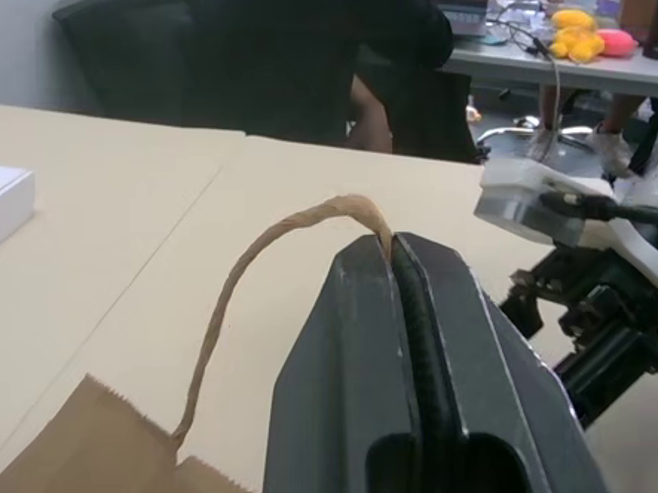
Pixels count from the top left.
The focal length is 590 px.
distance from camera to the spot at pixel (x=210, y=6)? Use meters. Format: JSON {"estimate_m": 0.934}
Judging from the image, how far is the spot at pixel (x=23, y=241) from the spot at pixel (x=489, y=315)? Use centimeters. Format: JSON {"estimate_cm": 51.6}
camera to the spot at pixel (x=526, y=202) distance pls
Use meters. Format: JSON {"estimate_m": 0.260}
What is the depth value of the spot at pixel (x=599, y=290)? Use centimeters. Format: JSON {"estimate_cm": 27.0}
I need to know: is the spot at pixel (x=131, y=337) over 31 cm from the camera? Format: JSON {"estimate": true}
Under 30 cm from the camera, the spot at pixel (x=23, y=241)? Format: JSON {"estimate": false}
